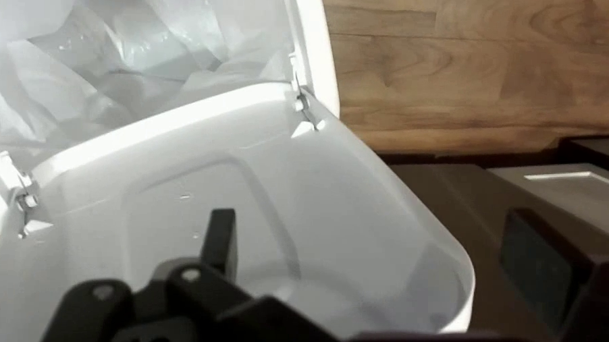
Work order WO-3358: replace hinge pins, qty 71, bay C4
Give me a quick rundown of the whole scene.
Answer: A white plastic bin sits open at the left, with its hinged lid swung toward the camera and a translucent bag inside. Wood-grain planks fill the upper right, with darker brown and black surfaces below them. Black gripper hardware shows along the bottom and right edges, out of focus.
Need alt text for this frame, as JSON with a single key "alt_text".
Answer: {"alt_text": "Wrist camera view of an open white hinged lid and a bag-lined bin, with wood flooring to the right and black gripper parts in the foreground"}
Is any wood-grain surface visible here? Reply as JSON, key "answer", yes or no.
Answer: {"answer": "yes"}
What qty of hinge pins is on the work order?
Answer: The work order lists 71 hinge pins.
is the liner at <41, 75> nearer to camera compared to point <487, 136>
Write 1 for yes and 0 for no.
Answer: 1
Check whether point <485, 127> lies at a greater depth than point <152, 15>. Write 1 for yes and 0 for no.
Answer: 1
